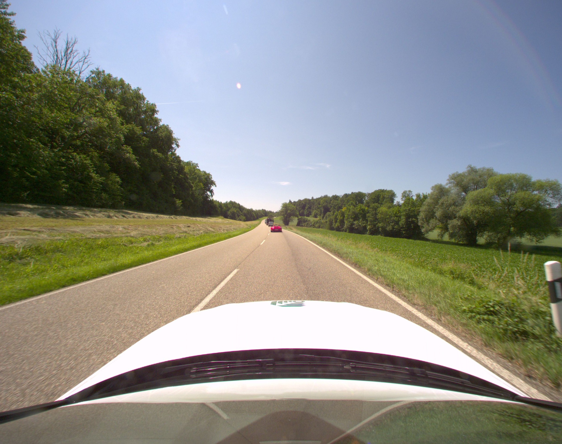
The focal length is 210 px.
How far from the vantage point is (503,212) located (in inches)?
2181

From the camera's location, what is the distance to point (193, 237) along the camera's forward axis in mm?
19118

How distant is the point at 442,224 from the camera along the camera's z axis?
70.0m

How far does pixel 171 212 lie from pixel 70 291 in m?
47.0

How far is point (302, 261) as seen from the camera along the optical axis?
8.28 m

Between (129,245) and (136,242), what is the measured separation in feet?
3.09

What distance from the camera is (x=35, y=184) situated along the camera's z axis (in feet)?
61.2

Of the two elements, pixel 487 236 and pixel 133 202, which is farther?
pixel 487 236

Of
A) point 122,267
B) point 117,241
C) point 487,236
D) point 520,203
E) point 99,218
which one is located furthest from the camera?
point 487,236

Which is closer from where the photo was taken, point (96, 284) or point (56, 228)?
point (96, 284)

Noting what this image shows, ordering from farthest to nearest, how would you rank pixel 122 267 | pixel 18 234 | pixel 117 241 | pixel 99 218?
pixel 99 218
pixel 117 241
pixel 18 234
pixel 122 267

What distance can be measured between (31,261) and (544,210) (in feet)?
269

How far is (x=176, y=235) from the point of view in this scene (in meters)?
17.5

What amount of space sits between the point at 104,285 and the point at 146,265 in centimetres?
266

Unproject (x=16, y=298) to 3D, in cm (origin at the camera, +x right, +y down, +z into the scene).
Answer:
(-569, 163, 446)

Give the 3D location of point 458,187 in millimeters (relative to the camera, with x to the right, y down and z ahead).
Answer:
(53897, -10134, 65412)

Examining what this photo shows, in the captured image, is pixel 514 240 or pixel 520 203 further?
pixel 514 240

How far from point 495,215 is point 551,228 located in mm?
14827

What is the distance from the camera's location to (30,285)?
5042 millimetres

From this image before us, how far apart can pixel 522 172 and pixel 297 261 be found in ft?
249

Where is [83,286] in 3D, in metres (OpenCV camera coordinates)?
(-5.17, 1.67, 5.40)

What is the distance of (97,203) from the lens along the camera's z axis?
24.0 m

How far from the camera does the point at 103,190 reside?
25.9 metres
